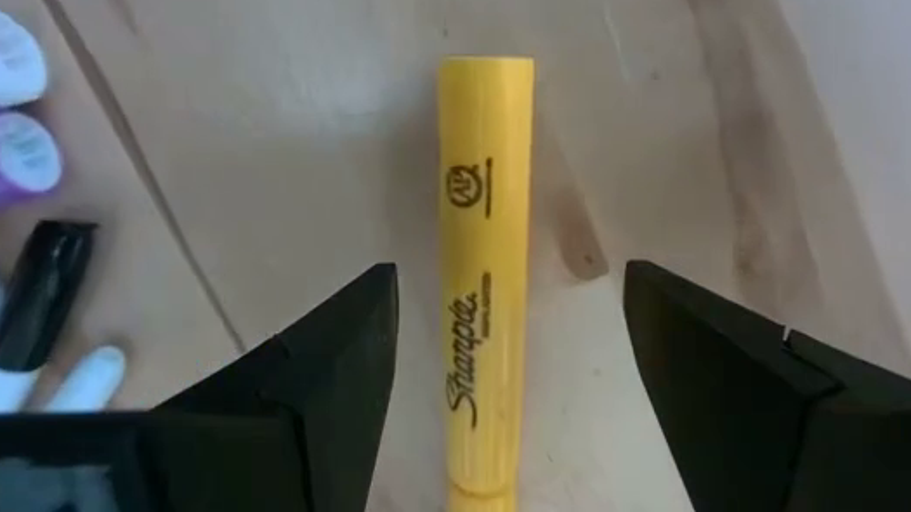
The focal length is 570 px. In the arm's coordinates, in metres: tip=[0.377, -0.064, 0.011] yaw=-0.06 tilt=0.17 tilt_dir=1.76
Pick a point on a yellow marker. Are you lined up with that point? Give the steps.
Yellow marker: at (486, 84)
Going straight down, the gripper lands at: (524, 287)
Gap right in the image ≈ -0.007 m
Gap up in the image ≈ 0.039 m
Image right, in the arm's axes = (cos(yaw), sin(yaw)) = (cos(-0.06), sin(-0.06)) = (0.998, -0.060)
Image up, in the arm's axes = (-sin(yaw), cos(yaw)) = (0.060, 0.998)
Move = gap right · image right + gap up · image up = -0.007 · (0.998, -0.060) + 0.039 · (0.060, 0.998) = (-0.005, 0.039) m
New position = tip + move = (0.377, -0.064) + (-0.005, 0.039) = (0.372, -0.025) m
Length of the move = √((-0.005)² + 0.039²) = 0.039 m
Lined up (within 0.02 m)? 0.039 ≥ 0.02, so no
